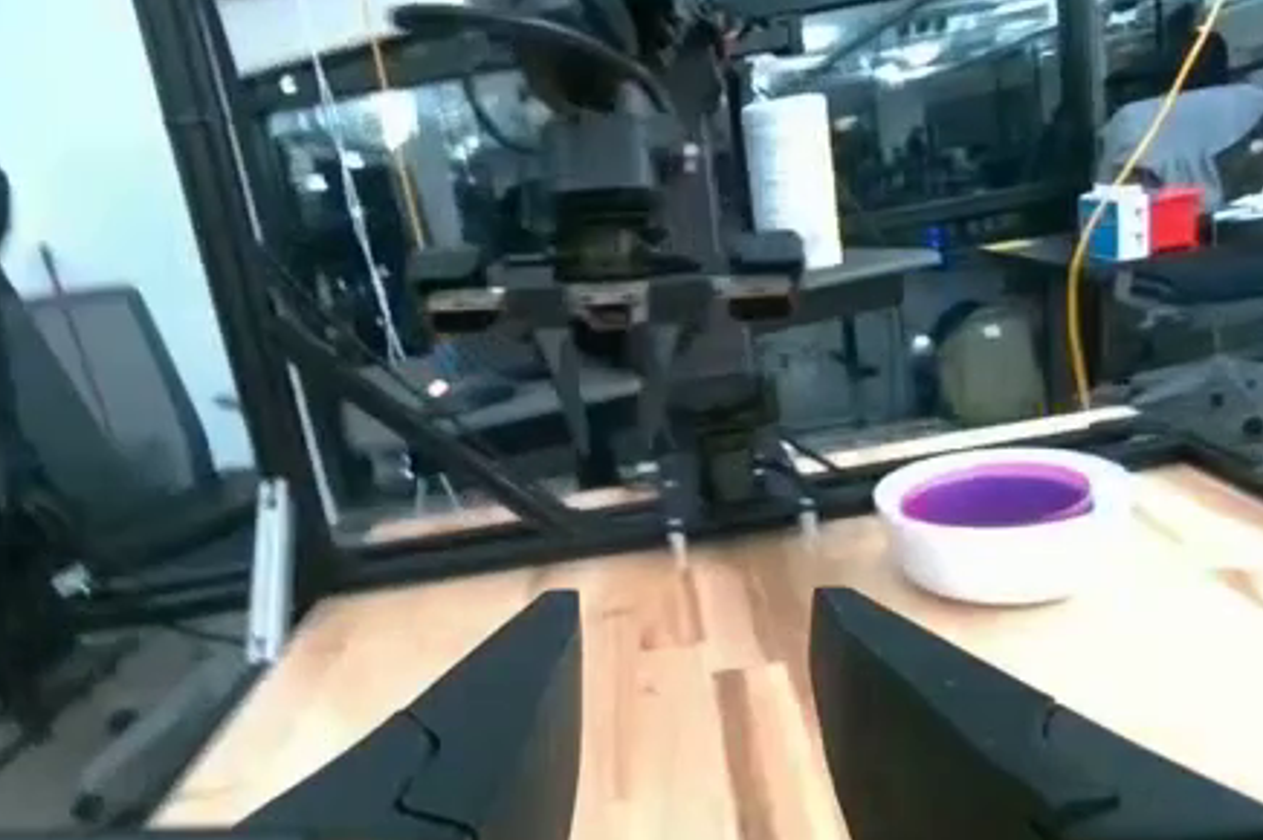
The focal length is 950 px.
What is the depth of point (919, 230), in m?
3.28
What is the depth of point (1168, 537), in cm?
64.2
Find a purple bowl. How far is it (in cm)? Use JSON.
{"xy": [997, 493], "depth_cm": 64.1}
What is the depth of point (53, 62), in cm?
235.2
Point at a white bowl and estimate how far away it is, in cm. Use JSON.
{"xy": [1018, 563], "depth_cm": 56.0}
